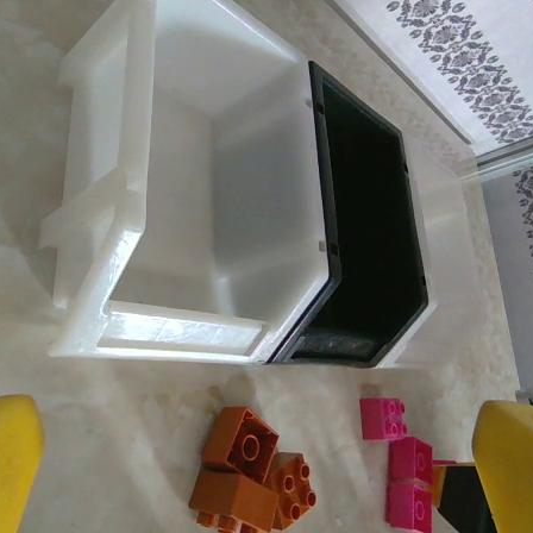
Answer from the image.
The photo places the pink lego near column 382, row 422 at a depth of 14.2 inches.
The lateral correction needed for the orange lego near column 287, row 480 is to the right.
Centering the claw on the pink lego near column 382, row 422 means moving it 3.8 inches to the right and 8.1 inches down.
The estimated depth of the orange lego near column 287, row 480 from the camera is 10.5 inches.
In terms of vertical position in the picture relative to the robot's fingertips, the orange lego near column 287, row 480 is further down.
